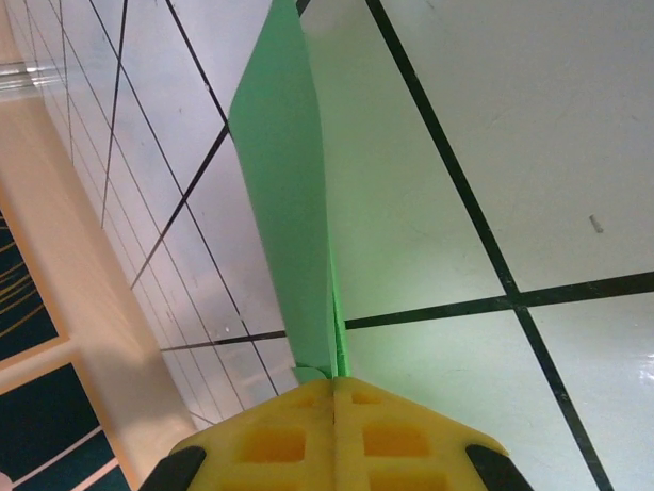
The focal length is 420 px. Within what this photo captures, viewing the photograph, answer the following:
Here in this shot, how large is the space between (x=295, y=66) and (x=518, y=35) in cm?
7.2

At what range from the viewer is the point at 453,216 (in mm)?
109

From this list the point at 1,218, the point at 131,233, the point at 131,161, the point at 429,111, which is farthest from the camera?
the point at 1,218

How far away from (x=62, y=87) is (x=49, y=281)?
310 millimetres

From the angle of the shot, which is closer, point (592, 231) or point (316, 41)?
point (592, 231)

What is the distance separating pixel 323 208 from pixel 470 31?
0.076 meters

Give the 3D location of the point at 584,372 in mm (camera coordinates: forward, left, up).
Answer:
(96, -59, -29)

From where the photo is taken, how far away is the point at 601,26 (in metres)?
0.071

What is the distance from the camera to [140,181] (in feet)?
1.127

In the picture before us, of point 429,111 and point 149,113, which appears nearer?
point 429,111

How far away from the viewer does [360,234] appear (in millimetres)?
142

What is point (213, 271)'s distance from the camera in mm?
281

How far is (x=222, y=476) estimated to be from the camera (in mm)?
58

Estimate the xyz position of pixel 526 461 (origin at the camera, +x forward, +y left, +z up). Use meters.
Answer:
(0.121, -0.058, -0.063)

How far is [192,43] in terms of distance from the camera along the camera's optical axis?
0.185 m

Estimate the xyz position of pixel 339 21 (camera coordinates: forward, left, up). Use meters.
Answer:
(0.115, -0.003, 0.061)

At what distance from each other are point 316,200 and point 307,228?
0.57 inches

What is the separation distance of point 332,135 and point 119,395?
2.115 ft

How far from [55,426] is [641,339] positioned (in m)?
0.714

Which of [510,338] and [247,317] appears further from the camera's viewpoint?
[247,317]

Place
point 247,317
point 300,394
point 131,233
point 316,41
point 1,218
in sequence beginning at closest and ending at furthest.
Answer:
point 300,394, point 316,41, point 247,317, point 131,233, point 1,218

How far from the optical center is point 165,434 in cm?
64.6

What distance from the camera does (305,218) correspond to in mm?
159
